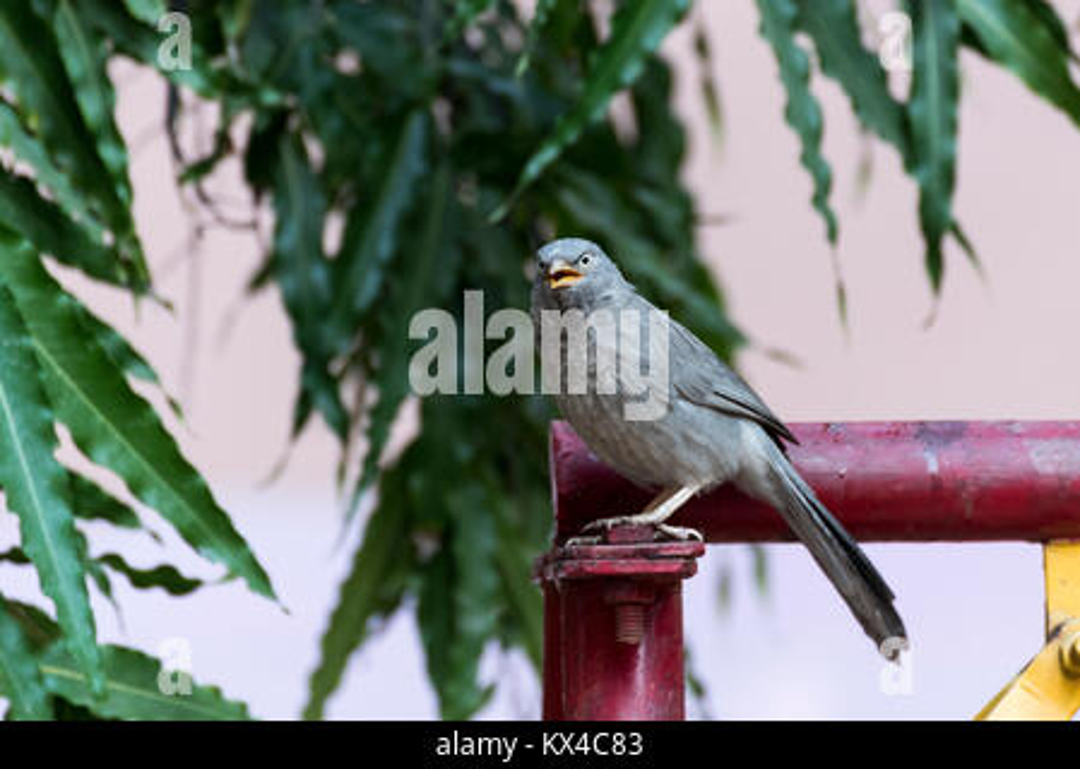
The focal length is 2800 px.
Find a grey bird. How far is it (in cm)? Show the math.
Position in the image: (696, 431)
Edges: (537, 253), (903, 647)
Apparent size = √((903 − 537)² + (647 − 253)²) = 538 px
True size ≈ 24.0 cm
Distance from the camera = focal length × true size / apparent size = 2800 × 24.0 / 538 = 124.9 cm
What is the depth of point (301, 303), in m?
1.894
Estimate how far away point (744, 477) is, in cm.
123.3
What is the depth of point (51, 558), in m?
1.225
